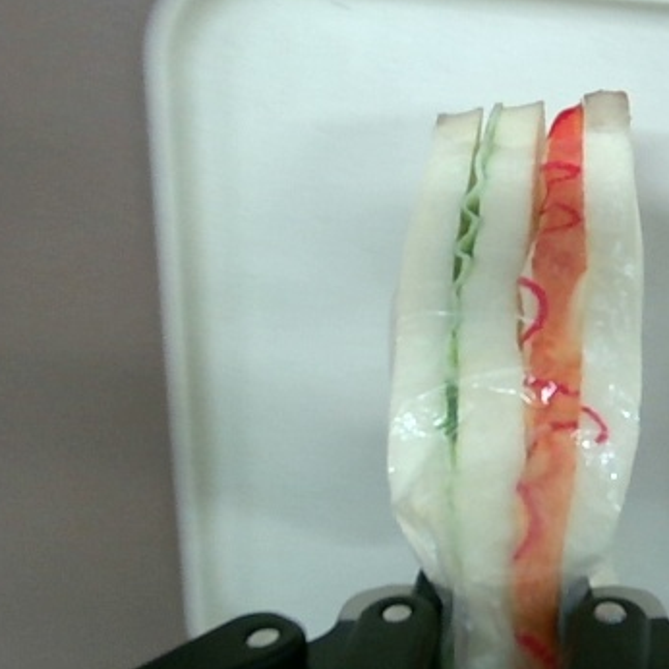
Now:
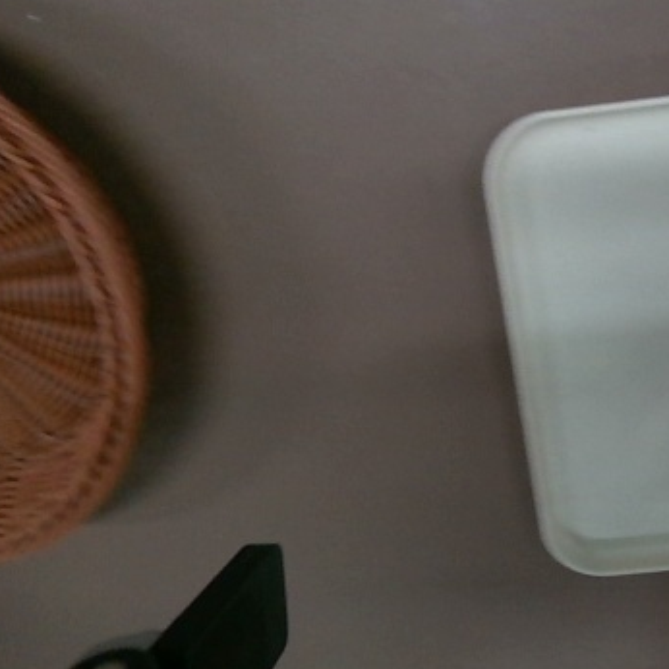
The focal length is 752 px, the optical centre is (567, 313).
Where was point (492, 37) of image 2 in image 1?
out of view
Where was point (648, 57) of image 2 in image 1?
out of view
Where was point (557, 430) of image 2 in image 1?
[234, 471]
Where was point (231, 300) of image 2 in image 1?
out of view
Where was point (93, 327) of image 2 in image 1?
out of view
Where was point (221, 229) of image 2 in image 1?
out of view
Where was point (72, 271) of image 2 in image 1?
out of view
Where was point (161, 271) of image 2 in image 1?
out of view
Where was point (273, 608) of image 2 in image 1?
on the gripper
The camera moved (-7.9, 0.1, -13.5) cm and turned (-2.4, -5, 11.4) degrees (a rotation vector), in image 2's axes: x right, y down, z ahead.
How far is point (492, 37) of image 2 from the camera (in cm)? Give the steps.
Match in image 1: out of view, so can't triangulate
Depth by eye ≈ 35.3 cm
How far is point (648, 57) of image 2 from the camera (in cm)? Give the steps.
Match in image 1: out of view, so can't triangulate
Depth by eye ≈ 35.3 cm
